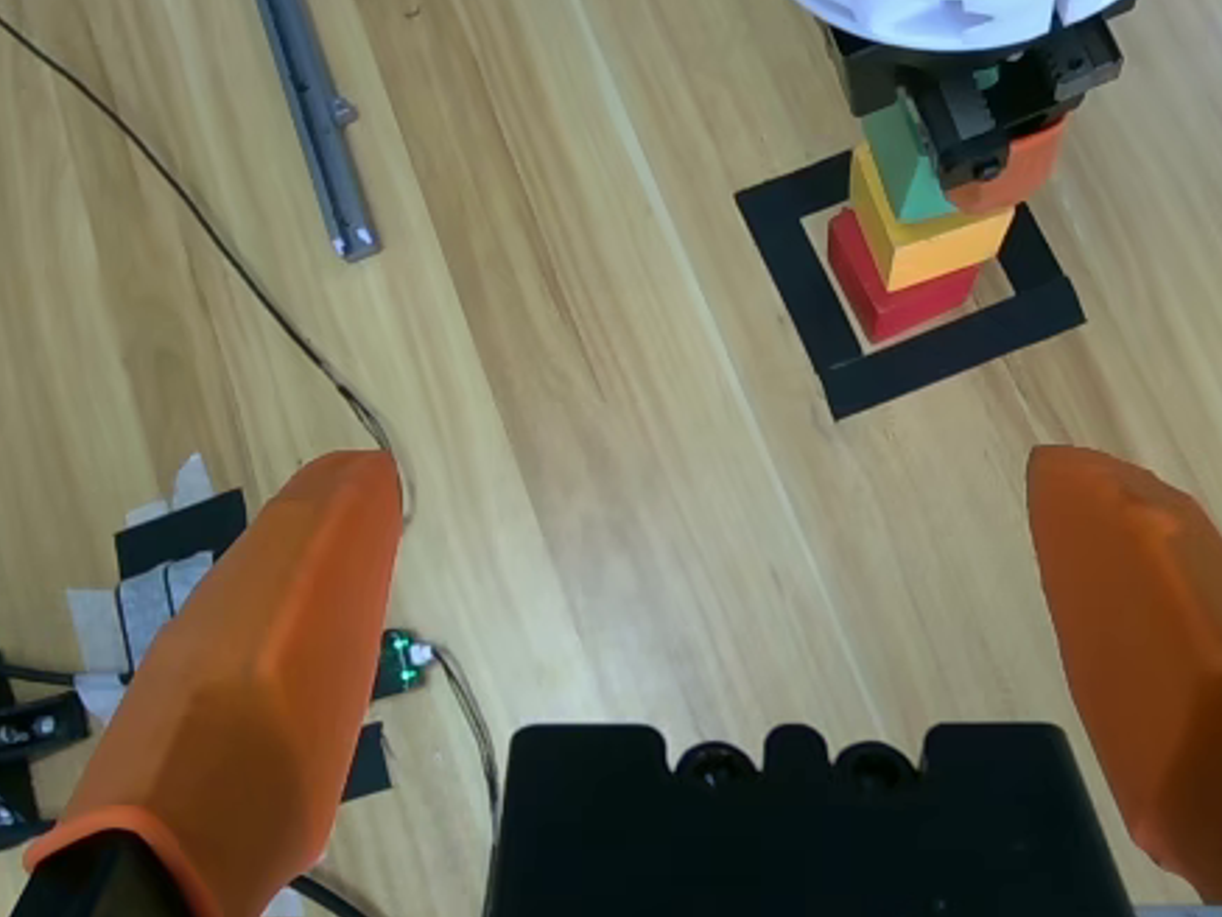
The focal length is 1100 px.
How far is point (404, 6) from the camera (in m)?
0.48
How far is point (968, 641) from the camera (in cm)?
39.3
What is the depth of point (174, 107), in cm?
48.1
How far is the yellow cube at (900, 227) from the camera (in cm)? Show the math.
True size ≈ 4.6 cm
Edge pixels: (851, 205), (976, 261)
Size in the image = √((976 - 851)² + (261 - 205)²) = 137 px
Depth = focal length × true size / size in the image = 1100 × 4.6 / 137 = 36.9 cm
